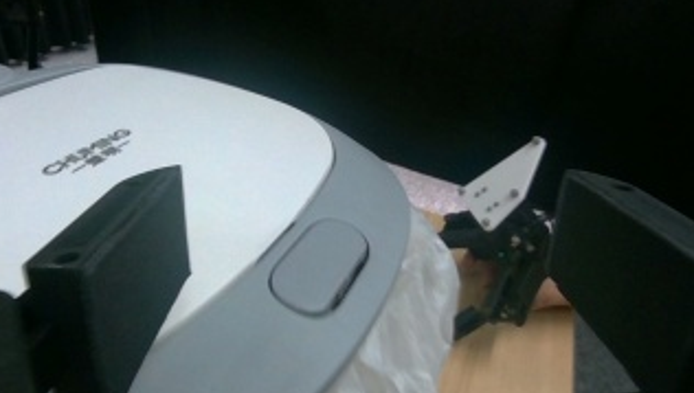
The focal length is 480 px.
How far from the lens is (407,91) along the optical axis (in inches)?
48.08

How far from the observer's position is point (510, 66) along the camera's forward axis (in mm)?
1109

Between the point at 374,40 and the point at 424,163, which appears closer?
the point at 374,40

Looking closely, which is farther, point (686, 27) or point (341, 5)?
point (341, 5)

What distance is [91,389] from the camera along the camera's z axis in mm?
68

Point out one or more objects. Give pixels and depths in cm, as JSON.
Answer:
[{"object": "grey latch button", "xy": [321, 266], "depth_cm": 15.1}]

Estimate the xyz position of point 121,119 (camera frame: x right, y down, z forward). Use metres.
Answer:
(-0.096, -0.033, 0.197)

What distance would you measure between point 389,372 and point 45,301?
129 millimetres

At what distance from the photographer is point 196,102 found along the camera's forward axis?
218 mm

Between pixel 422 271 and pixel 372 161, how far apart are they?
5.1 centimetres

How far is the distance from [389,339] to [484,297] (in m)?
0.280

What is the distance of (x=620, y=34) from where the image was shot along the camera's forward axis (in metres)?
1.006

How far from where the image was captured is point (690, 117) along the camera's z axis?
103.8cm

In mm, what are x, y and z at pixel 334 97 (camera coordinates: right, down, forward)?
(-34, -272, 1301)

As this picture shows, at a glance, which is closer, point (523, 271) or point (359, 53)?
point (523, 271)

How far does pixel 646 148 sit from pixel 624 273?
120.3cm

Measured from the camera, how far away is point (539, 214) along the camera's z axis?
0.410 metres

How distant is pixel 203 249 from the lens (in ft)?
0.473
